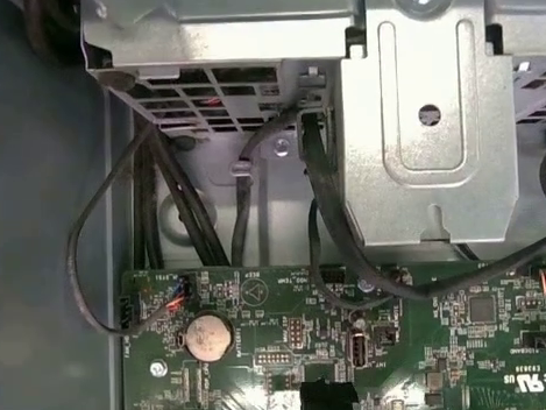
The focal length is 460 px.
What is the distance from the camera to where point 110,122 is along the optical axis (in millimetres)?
212

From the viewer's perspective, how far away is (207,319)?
203mm

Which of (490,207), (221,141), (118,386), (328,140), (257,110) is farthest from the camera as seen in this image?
(221,141)

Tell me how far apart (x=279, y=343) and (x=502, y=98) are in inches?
5.39

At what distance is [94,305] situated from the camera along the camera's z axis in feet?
0.628

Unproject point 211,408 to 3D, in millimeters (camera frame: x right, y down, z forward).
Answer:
(-28, 92, 206)

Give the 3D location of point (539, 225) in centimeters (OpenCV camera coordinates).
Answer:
(13.0, 1.0, 21.6)

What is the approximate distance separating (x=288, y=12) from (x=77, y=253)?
0.117 metres

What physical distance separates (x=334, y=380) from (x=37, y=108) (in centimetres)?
16.0

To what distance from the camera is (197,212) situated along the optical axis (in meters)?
0.222

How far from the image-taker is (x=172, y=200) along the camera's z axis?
0.754 feet

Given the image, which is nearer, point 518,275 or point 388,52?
point 388,52

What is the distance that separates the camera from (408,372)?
0.662ft

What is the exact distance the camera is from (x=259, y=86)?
0.514 ft

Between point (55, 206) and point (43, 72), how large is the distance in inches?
1.80

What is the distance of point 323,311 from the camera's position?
0.207 meters
